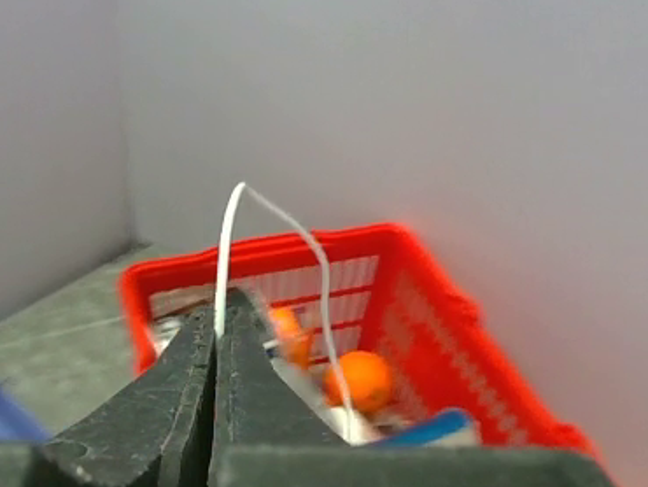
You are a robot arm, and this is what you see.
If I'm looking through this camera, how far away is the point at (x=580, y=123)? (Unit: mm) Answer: 588 millimetres from the camera.
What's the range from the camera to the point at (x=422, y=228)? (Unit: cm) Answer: 74.0 centimetres, roughly.
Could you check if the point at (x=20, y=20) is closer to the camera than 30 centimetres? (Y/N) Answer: N.
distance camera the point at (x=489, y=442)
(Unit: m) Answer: Maybe 0.659 metres.
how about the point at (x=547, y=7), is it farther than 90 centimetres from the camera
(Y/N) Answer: N.
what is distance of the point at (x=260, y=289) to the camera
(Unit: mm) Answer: 738 millimetres from the camera.
